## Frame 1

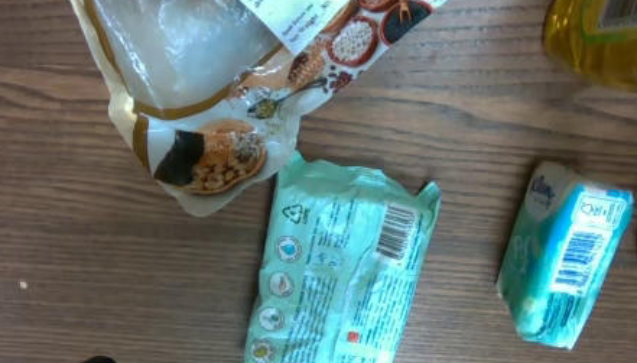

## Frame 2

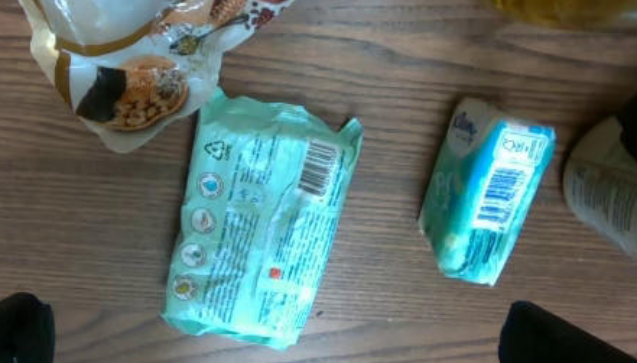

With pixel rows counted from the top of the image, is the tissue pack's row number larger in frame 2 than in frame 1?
No.
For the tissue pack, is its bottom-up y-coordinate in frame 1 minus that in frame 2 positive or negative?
Negative.
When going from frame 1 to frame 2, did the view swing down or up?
Down.
